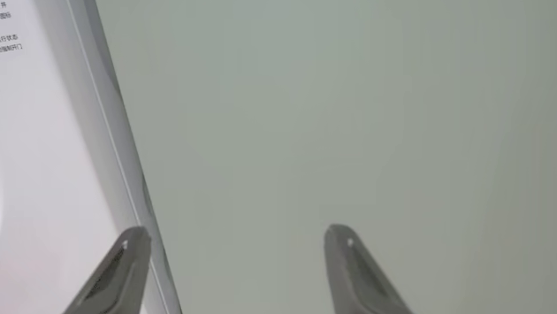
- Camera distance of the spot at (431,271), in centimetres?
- Approx. 45.4 centimetres
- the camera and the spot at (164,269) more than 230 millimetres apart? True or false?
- True
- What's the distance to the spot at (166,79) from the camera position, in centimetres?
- Approx. 33.4 centimetres
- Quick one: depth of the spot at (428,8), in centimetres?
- Approx. 33.1 centimetres
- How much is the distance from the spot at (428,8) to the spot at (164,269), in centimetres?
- Approx. 33.5 centimetres
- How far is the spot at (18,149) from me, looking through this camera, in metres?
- Approx. 0.332 metres
